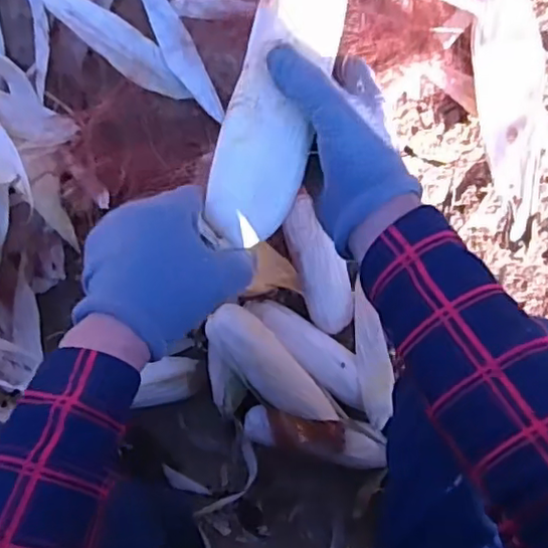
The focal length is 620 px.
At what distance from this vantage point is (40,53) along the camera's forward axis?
702 mm

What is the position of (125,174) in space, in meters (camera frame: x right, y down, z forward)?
(-0.154, -0.100, 0.665)

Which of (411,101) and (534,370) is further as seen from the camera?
(411,101)

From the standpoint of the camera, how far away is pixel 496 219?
0.73 meters

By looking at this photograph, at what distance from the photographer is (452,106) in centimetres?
67.4

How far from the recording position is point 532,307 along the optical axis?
0.76 m

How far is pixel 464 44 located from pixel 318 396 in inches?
15.14

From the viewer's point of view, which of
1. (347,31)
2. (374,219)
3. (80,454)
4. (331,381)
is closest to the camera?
(80,454)

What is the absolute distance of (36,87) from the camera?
70.8 cm

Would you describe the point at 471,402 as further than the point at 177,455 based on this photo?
No

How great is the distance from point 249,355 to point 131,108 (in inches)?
11.30

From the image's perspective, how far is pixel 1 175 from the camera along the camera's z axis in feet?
1.92

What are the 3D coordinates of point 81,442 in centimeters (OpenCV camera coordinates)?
(-10.3, 9.1, 32.3)

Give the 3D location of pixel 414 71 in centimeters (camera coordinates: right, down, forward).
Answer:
(14.0, -19.7, 65.6)

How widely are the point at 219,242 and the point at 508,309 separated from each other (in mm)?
174

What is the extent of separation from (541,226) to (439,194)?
122 millimetres

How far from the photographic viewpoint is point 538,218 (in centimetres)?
72.1

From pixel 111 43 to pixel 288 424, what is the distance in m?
0.44

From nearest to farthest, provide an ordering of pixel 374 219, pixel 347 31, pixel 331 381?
pixel 374 219, pixel 347 31, pixel 331 381

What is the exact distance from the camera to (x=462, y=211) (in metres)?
0.73

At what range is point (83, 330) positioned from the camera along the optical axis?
35.6 centimetres

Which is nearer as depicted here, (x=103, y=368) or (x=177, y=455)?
(x=103, y=368)

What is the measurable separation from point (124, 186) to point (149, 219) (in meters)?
0.29
